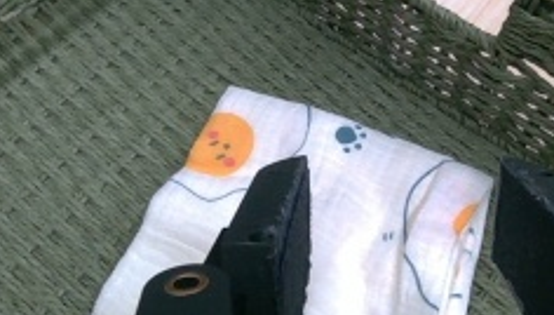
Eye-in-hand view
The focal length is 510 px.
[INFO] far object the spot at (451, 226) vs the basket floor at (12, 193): The basket floor at (12, 193).
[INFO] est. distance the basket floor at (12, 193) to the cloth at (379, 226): 18.1 cm.
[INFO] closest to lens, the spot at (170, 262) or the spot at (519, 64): The spot at (519, 64).
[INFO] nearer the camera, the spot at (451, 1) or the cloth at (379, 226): The cloth at (379, 226).
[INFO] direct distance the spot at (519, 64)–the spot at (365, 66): 9.8 cm.
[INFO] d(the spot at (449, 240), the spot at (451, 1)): 15.9 cm.
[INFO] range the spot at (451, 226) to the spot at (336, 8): 12.8 cm.
